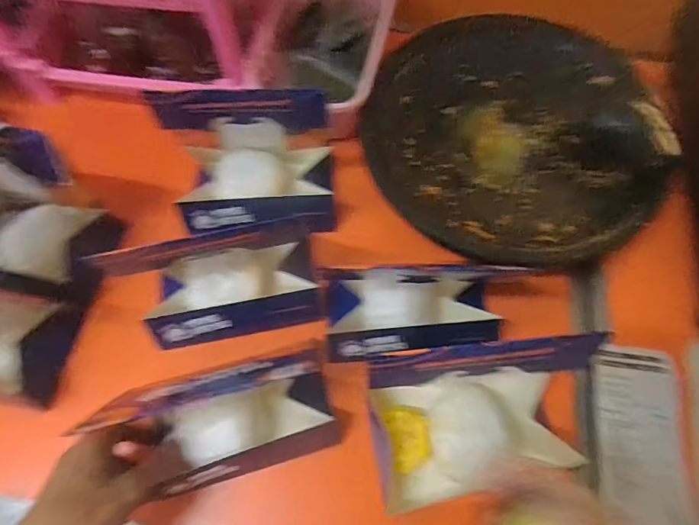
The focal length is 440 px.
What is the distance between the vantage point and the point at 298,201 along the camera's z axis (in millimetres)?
512

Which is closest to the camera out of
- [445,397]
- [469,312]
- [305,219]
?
[445,397]

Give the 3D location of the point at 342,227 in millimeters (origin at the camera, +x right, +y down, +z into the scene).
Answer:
(-8, -41, 519)

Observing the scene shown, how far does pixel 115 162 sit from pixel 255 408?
429 millimetres

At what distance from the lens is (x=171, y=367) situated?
1.790 ft

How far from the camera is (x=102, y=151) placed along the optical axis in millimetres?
626

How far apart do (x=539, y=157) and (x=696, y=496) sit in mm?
364

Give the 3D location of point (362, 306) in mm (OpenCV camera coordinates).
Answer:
(14, 45, 453)

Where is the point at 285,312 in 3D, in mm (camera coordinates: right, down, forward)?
(-68, 53, 472)

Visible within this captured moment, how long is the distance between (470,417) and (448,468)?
4.9cm

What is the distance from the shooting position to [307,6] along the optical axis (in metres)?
0.55

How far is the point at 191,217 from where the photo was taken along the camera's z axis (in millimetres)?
489

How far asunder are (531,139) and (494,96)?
0.07m

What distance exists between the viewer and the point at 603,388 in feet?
1.43

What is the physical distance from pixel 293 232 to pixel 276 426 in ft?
0.69

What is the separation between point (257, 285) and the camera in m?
0.46

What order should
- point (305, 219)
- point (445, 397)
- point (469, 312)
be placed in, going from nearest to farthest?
1. point (445, 397)
2. point (469, 312)
3. point (305, 219)

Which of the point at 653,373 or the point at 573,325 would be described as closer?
the point at 653,373

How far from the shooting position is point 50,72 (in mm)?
524

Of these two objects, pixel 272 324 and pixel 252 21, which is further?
pixel 252 21

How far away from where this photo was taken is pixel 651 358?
1.467ft

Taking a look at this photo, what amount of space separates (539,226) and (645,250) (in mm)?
118
